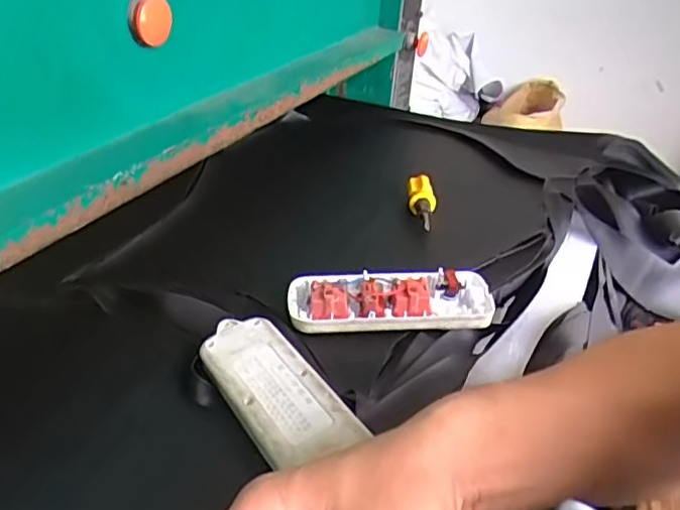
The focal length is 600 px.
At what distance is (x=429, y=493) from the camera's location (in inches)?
9.03

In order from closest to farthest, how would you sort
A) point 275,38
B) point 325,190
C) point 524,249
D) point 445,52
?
point 524,249 < point 275,38 < point 325,190 < point 445,52

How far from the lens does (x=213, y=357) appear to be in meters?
0.412

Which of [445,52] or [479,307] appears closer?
[479,307]

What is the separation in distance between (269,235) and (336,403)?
0.605 m

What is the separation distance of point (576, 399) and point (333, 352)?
0.196 meters

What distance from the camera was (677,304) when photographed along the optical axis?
62.4cm

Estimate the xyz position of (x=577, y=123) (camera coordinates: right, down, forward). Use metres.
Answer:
(0.842, -0.466, 2.136)

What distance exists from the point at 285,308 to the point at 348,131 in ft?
1.448

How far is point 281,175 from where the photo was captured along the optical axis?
904mm

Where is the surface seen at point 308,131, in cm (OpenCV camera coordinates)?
(-4.5, -17.4, 85.0)

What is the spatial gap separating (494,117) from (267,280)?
1.312 metres

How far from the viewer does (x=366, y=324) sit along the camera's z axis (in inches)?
17.97

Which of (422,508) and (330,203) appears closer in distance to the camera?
(422,508)

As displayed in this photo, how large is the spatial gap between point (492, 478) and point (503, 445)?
15 millimetres

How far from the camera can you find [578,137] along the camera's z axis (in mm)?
787

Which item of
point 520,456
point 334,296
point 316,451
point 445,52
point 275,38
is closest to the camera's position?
point 520,456

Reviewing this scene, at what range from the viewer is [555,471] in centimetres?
27.9

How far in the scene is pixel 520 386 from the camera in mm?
298

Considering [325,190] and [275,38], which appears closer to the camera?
[275,38]

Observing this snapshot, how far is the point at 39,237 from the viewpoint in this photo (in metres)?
0.402

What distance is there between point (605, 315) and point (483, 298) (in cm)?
14.8

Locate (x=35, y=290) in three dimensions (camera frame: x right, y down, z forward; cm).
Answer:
(-24.6, 2.9, 48.8)
